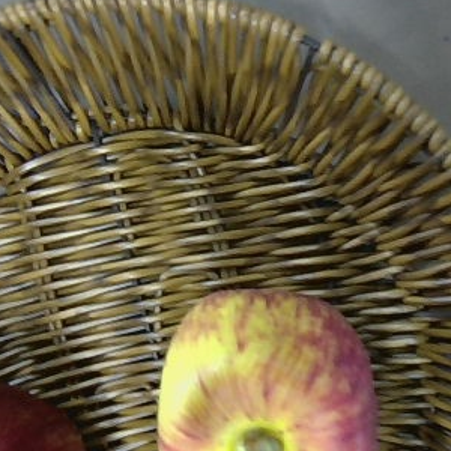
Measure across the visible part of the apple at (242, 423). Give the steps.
Actual size ≈ 5.7 cm
Endpoints: (158, 423), (376, 423)
Apparent size = 376 - 158 = 218 px
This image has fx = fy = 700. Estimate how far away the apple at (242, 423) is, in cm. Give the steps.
Distance from the camera = focal length * actual size / apparent size = 700 * 5.7 / 218 = 18.3 cm
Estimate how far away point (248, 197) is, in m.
0.234
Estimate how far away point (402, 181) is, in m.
0.210
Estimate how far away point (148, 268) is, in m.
0.236
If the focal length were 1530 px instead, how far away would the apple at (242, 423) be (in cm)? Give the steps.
Distance from the camera = focal length * actual size / apparent size = 1530 * 5.7 / 218 = 40.0 cm
